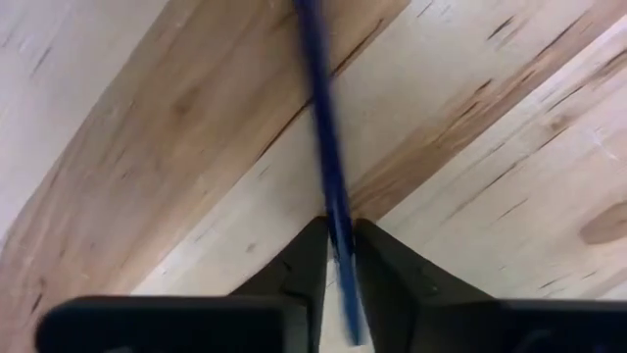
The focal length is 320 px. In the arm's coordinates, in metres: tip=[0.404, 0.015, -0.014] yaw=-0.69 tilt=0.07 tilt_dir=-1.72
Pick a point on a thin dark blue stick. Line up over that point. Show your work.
Thin dark blue stick: at (323, 127)
Where the gripper would land: (345, 234)
Offset right in the picture ≈ -0.007 m
Offset up in the picture ≈ 0.038 m
Picture right, in the arm's axes = (cos(yaw), sin(yaw)) = (cos(-0.69), sin(-0.69)) = (0.771, -0.637)
Picture up, in the arm's axes = (-sin(yaw), cos(yaw)) = (0.637, 0.771)
Move = offset right × picture right + offset up × picture up = -0.007 × (0.771, -0.637) + 0.038 × (0.637, 0.771) = (0.019, 0.034) m
New position = tip + move = (0.404, 0.015) + (0.019, 0.034) = (0.423, 0.049) m
Length of the move = √(0.019² + 0.034²) = 0.039 m
Lined up to begin with (within 0.02 m)? 0.039 ≥ 0.02, so no
